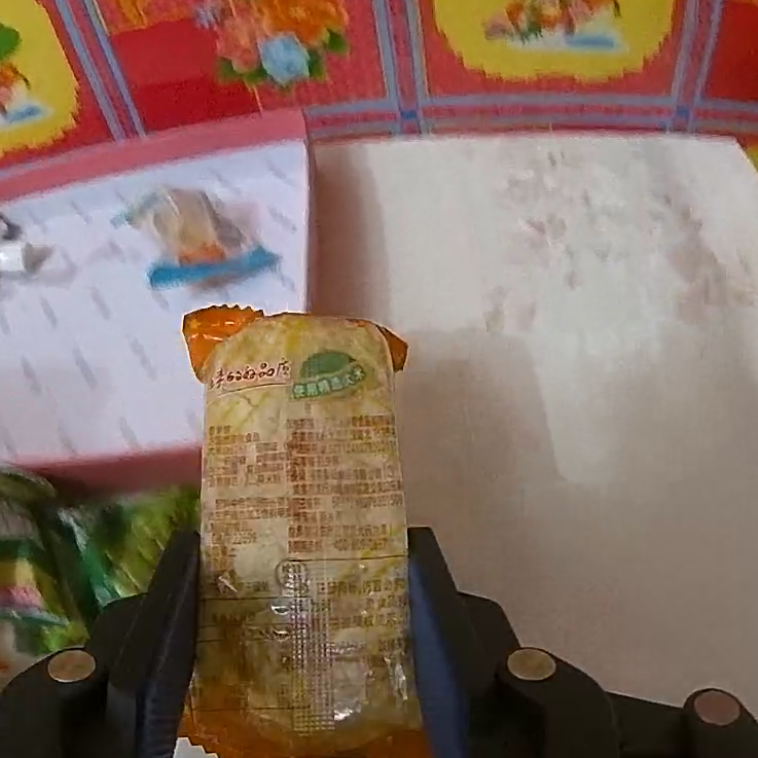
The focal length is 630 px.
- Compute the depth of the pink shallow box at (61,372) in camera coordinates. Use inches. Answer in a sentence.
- The camera is separated from the pink shallow box at (61,372) by 9.5 inches.
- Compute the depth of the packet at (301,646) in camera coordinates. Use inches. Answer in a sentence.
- The camera is separated from the packet at (301,646) by 4.0 inches.
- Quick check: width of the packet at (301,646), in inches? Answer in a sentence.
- To grasp the packet at (301,646), the gripper must open about 1.4 inches.
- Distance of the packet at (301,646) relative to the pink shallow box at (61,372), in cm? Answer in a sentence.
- Measured point to point, the pink shallow box at (61,372) and the packet at (301,646) are 17.9 centimeters apart.
